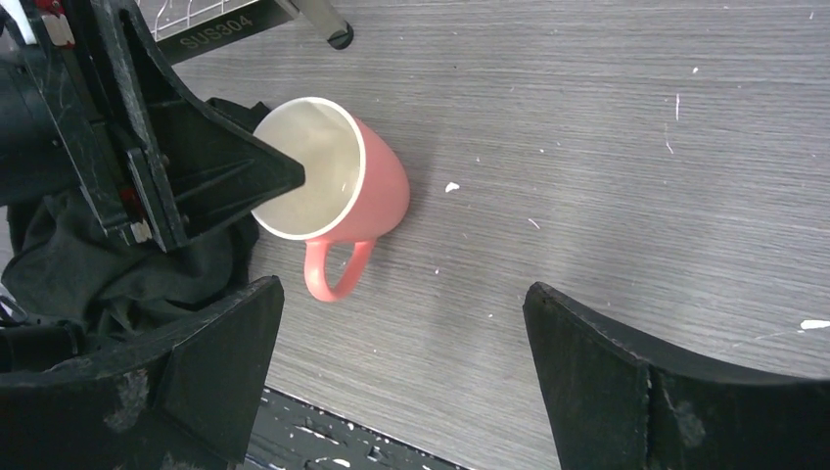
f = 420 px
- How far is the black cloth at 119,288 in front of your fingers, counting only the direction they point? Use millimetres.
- ~85mm
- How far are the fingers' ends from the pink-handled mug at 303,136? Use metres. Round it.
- ~0.16m
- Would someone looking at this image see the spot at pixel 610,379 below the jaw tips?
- yes
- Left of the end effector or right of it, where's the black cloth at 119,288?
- left
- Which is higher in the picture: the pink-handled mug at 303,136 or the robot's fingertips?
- the pink-handled mug at 303,136
